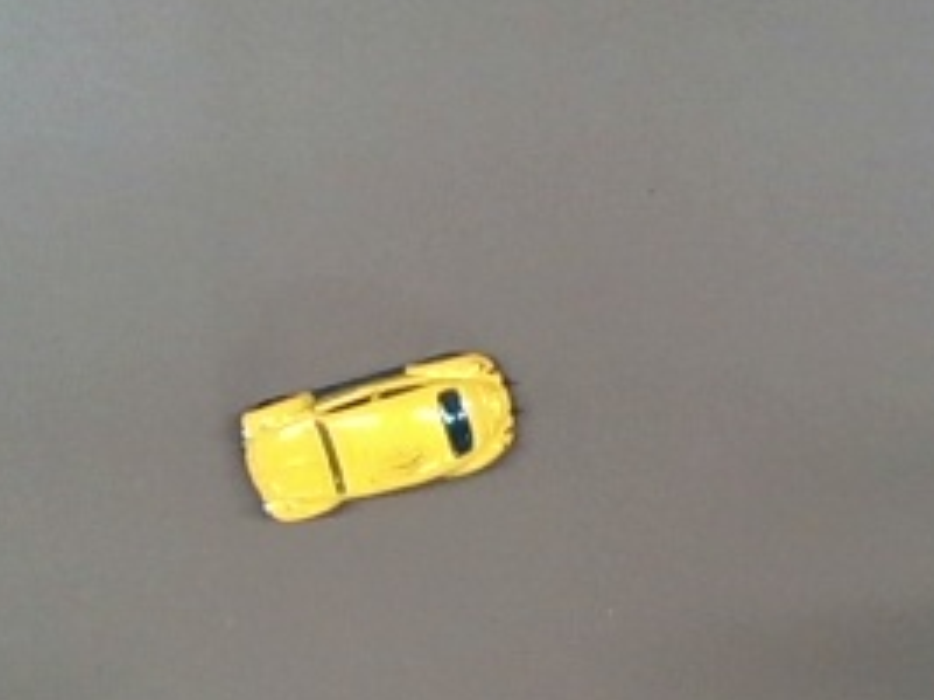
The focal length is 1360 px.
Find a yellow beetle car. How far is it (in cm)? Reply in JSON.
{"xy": [432, 421], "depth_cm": 50.8}
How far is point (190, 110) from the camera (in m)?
0.523
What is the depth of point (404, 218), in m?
0.531
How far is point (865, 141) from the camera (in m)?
0.520
